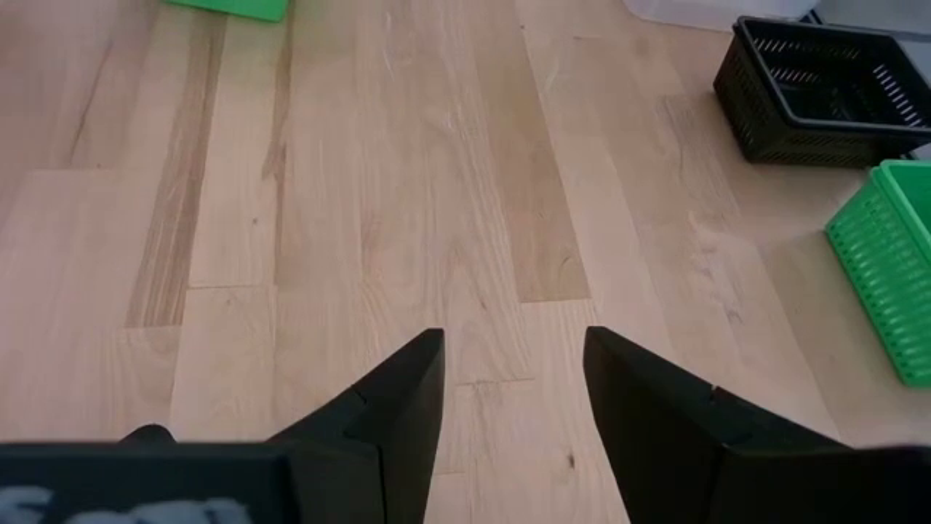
To grab the green basket at pixel (877, 227), do I steer left or right?
(A) left
(B) right
(B)
Along the approach direction, how far is the green basket at pixel (877, 227) past the fingertips?
(A) 21 cm
(B) 13 cm
(A)
